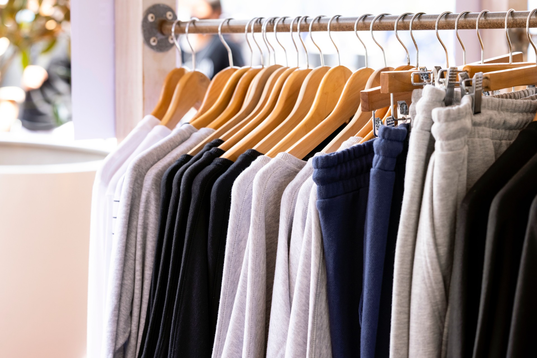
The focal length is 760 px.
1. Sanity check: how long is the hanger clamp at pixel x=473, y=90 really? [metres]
About 0.06 m.
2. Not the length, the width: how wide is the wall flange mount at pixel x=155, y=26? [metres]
About 0.12 m.
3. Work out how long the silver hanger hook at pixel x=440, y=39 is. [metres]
About 0.10 m.
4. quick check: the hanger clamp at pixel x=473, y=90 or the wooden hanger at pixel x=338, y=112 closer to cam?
The hanger clamp.
